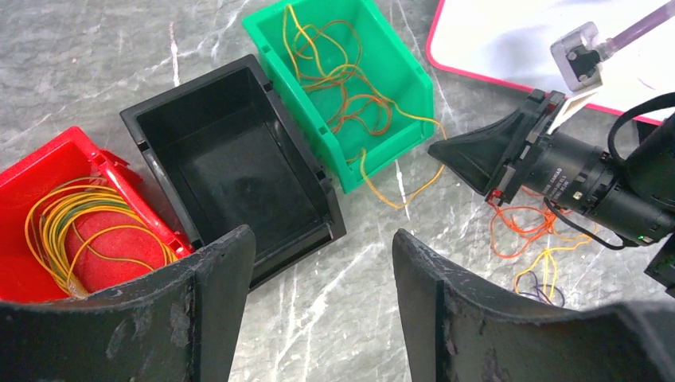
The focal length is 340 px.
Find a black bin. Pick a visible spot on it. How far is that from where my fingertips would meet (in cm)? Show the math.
Where the fingertips would meet: at (322, 233), depth ≈ 14.9 cm
Black bin: at (187, 87), depth ≈ 28.5 cm
Ahead = object depth − fingertip depth = 28.5 − 14.9 = 13.6 cm
Right of the fingertips ≈ -11.8 cm
Down from the fingertips ≈ -10.5 cm
Straight-line distance = √(ahead² + right² + down²) = √(13.6² + (-11.8)² + (-10.5)²) = 20.8 cm
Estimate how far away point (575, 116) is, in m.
0.445
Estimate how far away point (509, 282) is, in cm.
38.9
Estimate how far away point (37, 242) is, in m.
0.297
